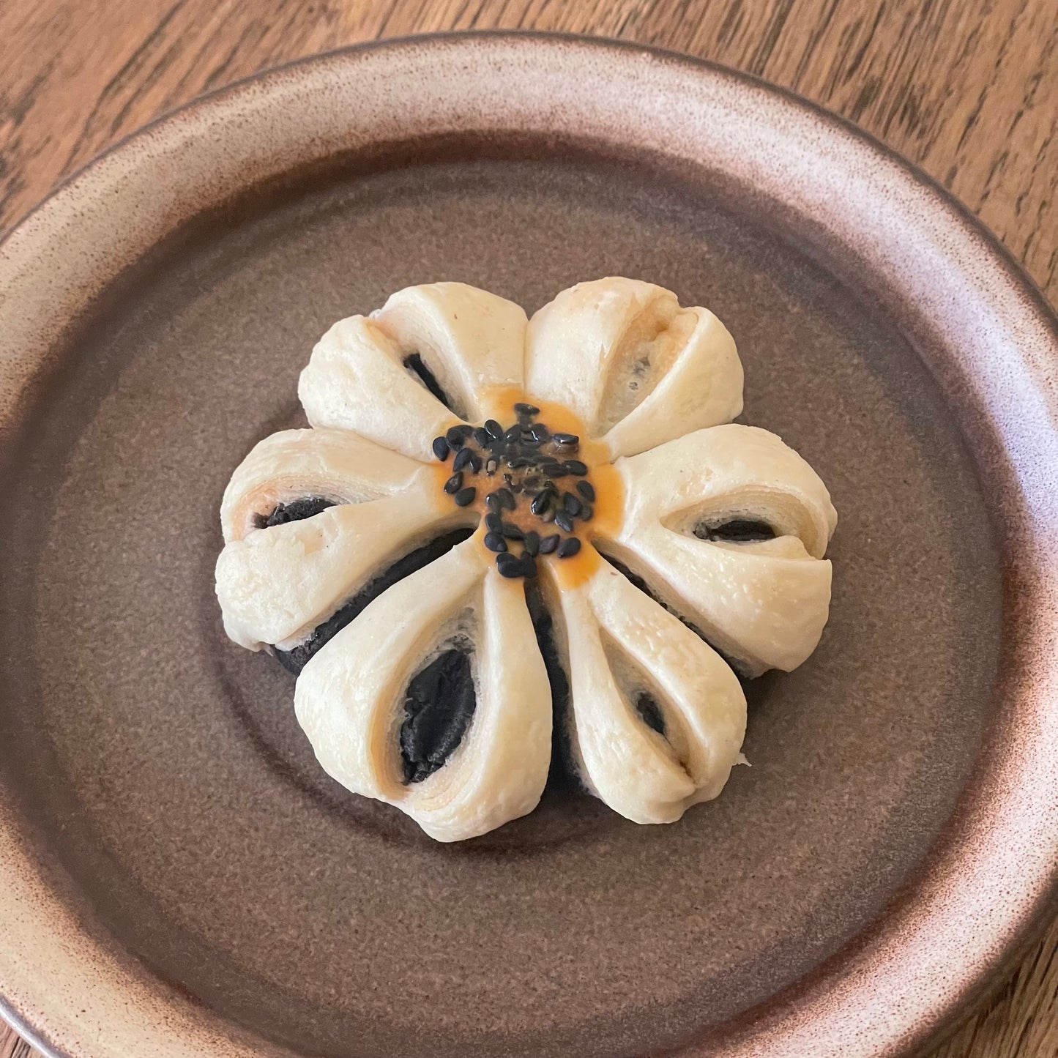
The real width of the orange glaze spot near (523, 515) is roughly 2.9 centimeters.
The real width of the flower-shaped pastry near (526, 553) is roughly 8.6 centimeters.
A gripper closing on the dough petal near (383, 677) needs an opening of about 3.4 centimeters.
